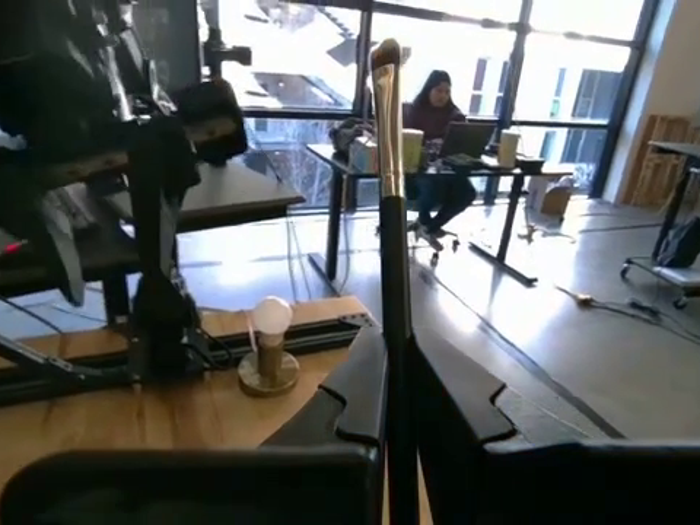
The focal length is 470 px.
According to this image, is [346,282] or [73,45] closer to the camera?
[73,45]

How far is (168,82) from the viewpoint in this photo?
3.772 ft

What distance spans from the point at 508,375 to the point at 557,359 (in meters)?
0.357

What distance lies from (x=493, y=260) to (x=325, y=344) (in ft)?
9.628

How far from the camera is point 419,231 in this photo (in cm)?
350.3

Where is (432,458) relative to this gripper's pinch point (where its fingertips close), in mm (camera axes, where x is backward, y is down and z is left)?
(29, 15, -2)

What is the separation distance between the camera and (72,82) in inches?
9.39

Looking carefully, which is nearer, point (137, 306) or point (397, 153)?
point (397, 153)

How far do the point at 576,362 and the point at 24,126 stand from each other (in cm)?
263.4

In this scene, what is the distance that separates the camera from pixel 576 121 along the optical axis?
4.937m

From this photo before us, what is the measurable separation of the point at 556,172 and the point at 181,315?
287.9 cm

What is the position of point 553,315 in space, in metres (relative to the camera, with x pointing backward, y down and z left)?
(-2.871, 0.327, -1.248)

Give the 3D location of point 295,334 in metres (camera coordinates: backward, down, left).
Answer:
(-0.888, 0.135, 0.102)

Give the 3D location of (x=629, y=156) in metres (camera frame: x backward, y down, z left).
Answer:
(-5.022, -1.141, -3.017)

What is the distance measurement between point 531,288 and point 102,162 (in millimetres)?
3237

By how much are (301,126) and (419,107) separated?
0.930 m

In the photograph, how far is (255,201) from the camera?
122.1 centimetres

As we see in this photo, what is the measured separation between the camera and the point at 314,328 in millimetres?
908

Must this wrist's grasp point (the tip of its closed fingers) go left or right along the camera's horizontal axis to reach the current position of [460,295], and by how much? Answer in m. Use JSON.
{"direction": "right", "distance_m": 0.695}

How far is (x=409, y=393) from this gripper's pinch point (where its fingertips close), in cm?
1.8

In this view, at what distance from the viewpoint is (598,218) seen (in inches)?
188.47

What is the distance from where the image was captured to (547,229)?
4308mm

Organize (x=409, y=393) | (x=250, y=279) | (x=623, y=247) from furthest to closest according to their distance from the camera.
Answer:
1. (x=623, y=247)
2. (x=250, y=279)
3. (x=409, y=393)

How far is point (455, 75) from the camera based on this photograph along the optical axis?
163.26 inches

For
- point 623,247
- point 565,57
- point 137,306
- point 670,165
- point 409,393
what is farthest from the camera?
point 670,165

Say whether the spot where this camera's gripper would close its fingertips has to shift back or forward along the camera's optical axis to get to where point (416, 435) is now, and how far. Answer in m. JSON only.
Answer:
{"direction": "back", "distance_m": 0.019}

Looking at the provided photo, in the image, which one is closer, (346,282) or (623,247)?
(346,282)
